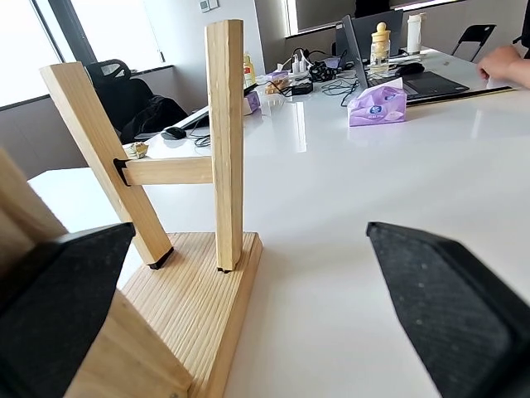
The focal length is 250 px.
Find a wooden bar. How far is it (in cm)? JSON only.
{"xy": [224, 35], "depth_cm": 16.0}
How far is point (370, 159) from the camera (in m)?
0.457
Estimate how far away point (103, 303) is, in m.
0.077
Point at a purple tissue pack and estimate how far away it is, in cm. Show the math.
Location: (382, 104)
Opposite edges: (375, 87), (379, 123)
Size in pixels = √((379 - 375)² + (123 - 87)²) = 36 px
Actual size ≈ 8.0 cm
Depth = focal length · actual size / size in pixels = 250 · 8.0 / 36 = 55.6 cm
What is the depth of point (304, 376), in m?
0.186
